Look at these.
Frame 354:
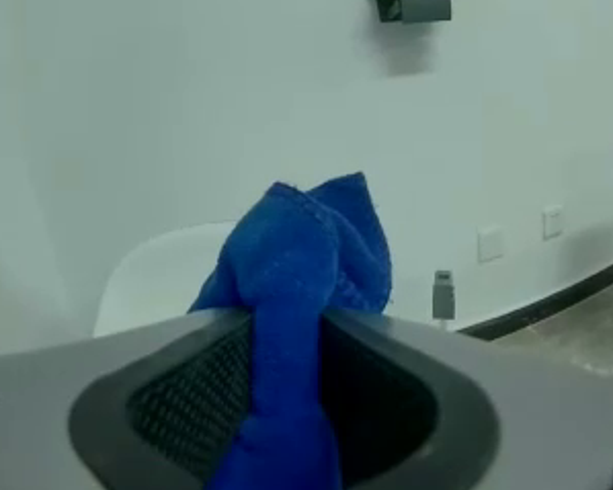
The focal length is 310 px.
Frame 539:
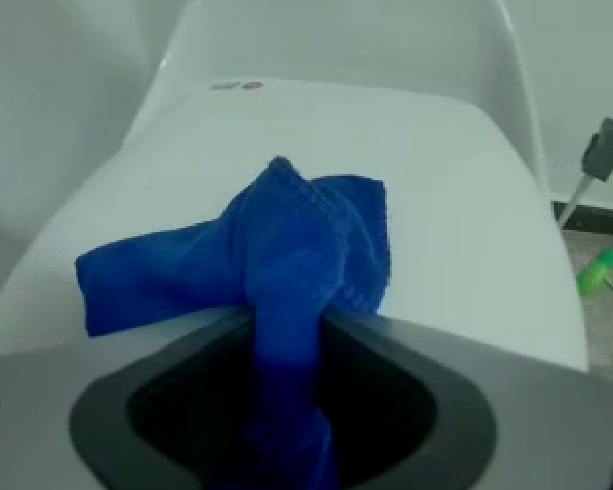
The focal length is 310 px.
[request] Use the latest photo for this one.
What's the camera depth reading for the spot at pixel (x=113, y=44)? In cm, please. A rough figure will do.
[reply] Approx. 54cm
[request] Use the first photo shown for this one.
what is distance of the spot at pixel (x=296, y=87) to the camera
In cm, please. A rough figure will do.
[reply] Approx. 67cm
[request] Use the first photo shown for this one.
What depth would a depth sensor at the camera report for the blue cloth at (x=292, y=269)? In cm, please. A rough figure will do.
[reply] Approx. 11cm
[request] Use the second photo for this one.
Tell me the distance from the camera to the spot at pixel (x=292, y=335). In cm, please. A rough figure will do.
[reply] Approx. 11cm
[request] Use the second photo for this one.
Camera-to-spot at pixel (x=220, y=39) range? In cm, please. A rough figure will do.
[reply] Approx. 29cm
